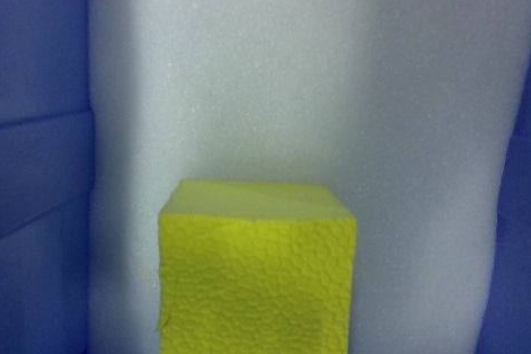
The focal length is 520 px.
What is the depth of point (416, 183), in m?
0.20
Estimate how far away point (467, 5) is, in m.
0.19
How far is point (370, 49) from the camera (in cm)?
19.2
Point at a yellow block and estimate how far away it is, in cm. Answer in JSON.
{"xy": [256, 300], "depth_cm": 15.8}
